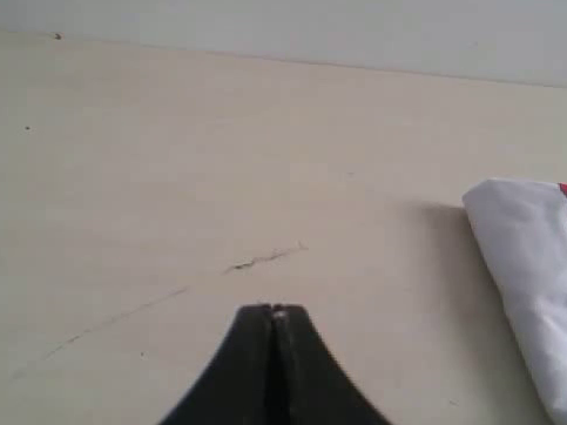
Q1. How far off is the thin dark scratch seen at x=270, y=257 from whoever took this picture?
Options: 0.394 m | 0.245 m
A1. 0.394 m

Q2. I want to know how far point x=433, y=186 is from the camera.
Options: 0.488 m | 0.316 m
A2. 0.488 m

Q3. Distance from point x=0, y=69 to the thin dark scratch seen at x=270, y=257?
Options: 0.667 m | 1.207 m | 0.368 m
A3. 0.368 m

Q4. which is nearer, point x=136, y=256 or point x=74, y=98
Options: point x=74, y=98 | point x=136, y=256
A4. point x=136, y=256

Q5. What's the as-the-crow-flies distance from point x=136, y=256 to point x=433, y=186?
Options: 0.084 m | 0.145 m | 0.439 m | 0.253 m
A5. 0.253 m

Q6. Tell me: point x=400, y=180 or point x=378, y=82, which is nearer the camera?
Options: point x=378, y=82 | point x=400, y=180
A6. point x=400, y=180

